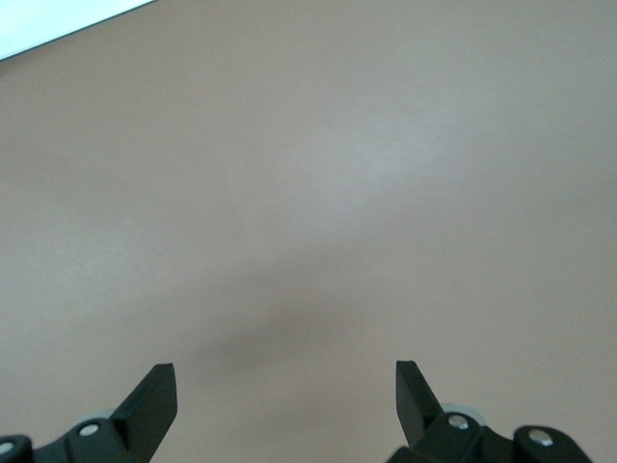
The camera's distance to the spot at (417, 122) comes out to 513 mm.
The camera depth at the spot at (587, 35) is 490 mm.
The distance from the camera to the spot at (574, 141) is 503 mm.
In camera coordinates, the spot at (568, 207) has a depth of 512 mm.
